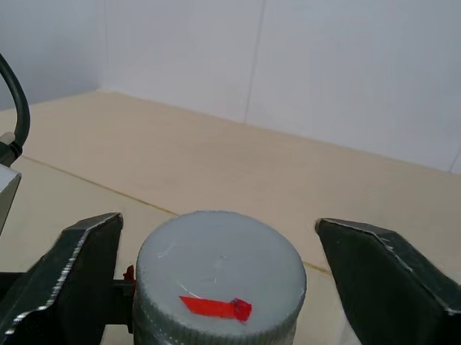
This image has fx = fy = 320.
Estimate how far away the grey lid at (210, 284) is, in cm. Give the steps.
Real size ≈ 4.3 cm
Endpoints: (136, 271), (303, 301)
Apparent size = √((303 - 136)² + (301 - 271)²) = 170 px
Depth = focal length · real size / apparent size = 320 · 4.3 / 170 = 8.1 cm
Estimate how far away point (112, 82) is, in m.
0.779
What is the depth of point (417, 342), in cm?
6.2
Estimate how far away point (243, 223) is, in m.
0.097
